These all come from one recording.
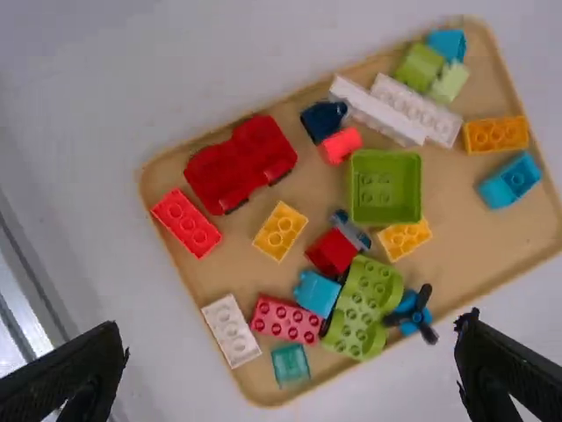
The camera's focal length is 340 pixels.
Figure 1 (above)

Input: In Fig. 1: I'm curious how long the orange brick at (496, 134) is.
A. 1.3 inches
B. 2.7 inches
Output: B. 2.7 inches
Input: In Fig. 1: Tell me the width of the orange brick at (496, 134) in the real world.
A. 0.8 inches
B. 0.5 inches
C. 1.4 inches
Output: C. 1.4 inches
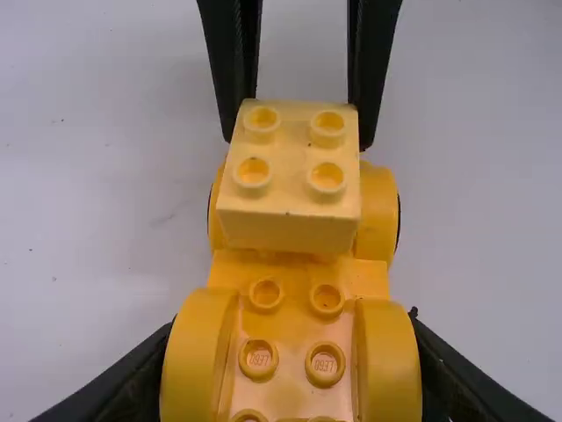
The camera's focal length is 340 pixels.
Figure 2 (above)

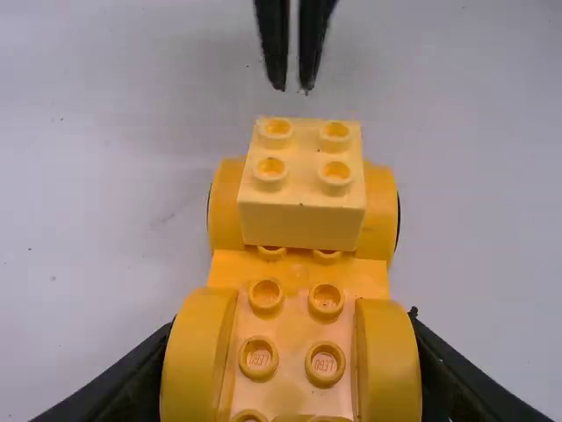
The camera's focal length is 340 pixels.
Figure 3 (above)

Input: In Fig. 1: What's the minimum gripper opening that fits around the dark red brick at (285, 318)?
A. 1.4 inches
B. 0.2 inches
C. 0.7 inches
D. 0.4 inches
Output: A. 1.4 inches
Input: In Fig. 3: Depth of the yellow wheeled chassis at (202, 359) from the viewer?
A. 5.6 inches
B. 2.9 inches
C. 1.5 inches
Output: B. 2.9 inches
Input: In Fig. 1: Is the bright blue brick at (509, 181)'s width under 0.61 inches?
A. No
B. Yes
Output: A. No
